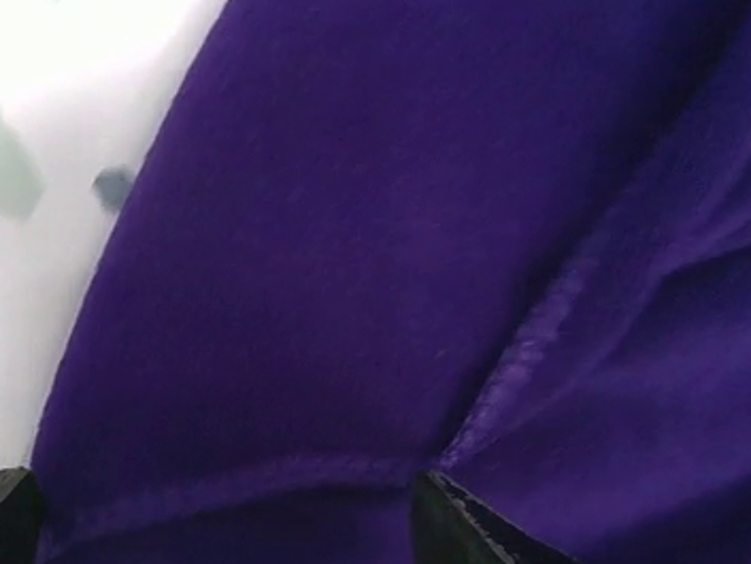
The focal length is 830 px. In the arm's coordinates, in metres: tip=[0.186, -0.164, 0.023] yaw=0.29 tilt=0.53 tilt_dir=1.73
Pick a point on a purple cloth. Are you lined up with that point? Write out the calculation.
Purple cloth: at (535, 194)
Going straight down, the gripper lands at: (218, 454)
Offset right in the picture: about 0.060 m
Offset up in the picture: about 0.049 m
Picture right, in the arm's axes = (cos(yaw), sin(yaw)) = (cos(0.29), sin(0.29)) = (0.958, 0.286)
Picture up, in the arm's axes = (-sin(yaw), cos(yaw)) = (-0.286, 0.958)
Move = offset right * picture right + offset up * picture up = 0.060 * (0.958, 0.286) + 0.049 * (-0.286, 0.958) = (0.043, 0.064) m
New position = tip + move = (0.186, -0.164) + (0.043, 0.064) = (0.229, -0.100) m
Length of the move = sqrt(0.043^2 + 0.064^2) = 0.077 m
Lined up (within 0.02 m)? 0.077 >= 0.02, so no
